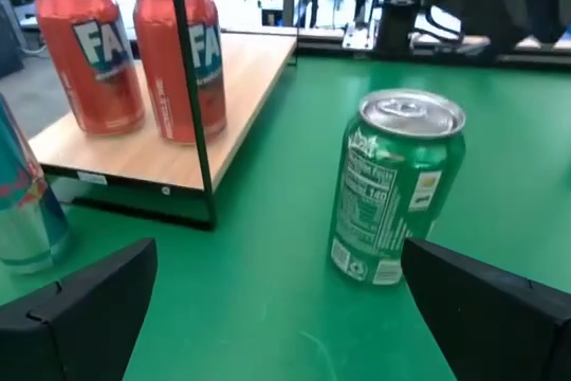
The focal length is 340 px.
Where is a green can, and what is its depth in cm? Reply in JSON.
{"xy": [395, 191], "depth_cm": 18.3}
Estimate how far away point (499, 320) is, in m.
0.07
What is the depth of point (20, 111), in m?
2.10
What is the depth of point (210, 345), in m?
0.22
